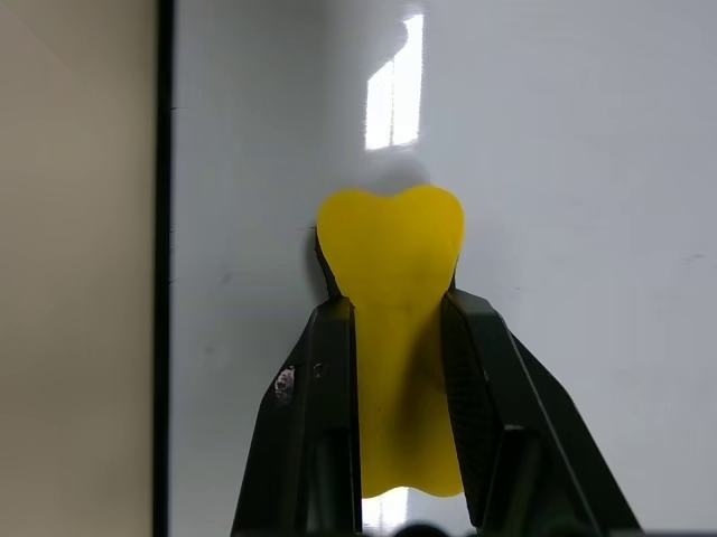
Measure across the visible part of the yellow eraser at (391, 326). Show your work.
Actual span ≈ 6.3 cm
Edges: (390, 196), (394, 487)
Span in the image = sqrt((394 - 390)^2 + (487 - 196)^2) = 291 px
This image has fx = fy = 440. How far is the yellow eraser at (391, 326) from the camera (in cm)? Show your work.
Depth = focal length * actual span / span in the image = 440 * 6.3 / 291 = 9.5 cm
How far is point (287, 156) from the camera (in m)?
0.11
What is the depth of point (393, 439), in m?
0.09
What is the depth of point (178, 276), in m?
0.10
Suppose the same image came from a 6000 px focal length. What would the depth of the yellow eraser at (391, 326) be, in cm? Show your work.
Depth = focal length * actual span / span in the image = 6000 * 6.3 / 291 = 129.9 cm
